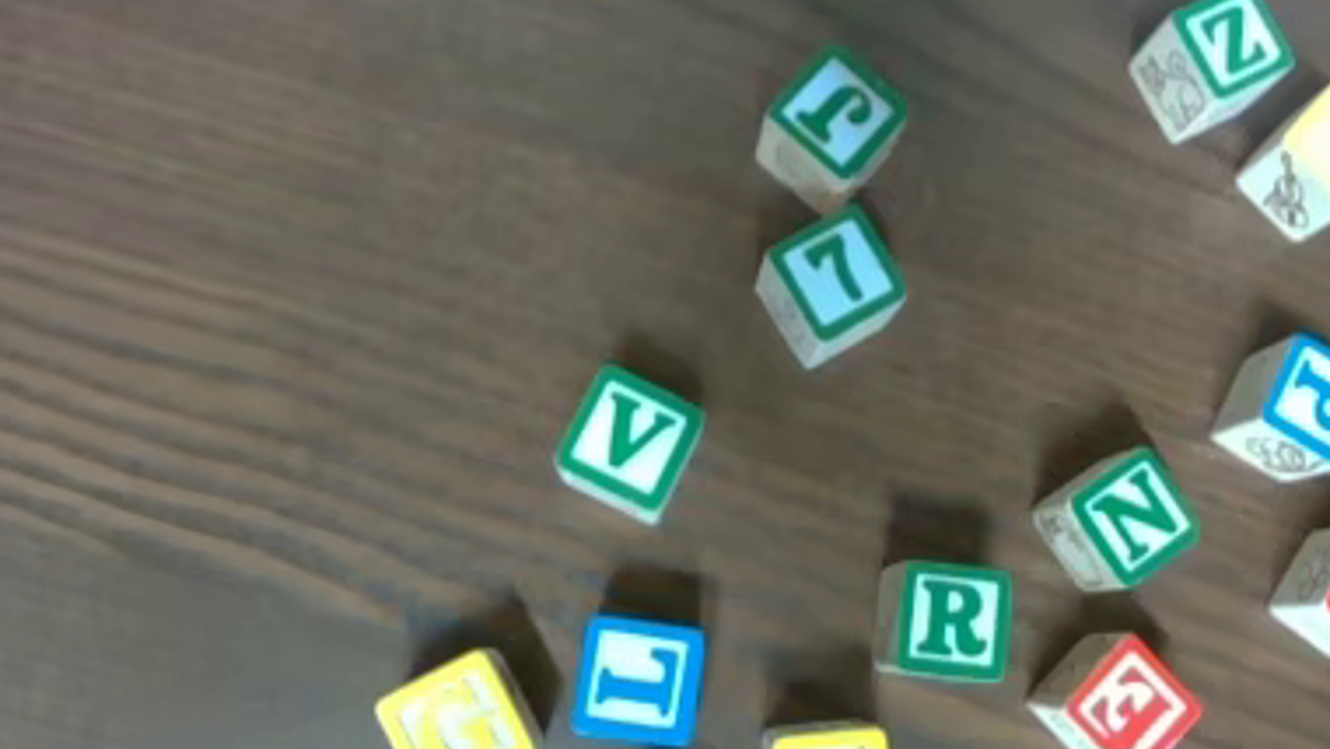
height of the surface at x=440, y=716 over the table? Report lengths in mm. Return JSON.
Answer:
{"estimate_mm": 31}
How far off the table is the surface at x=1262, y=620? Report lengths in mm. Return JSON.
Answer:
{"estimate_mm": 0}
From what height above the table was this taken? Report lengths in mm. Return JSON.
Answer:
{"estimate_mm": 324}
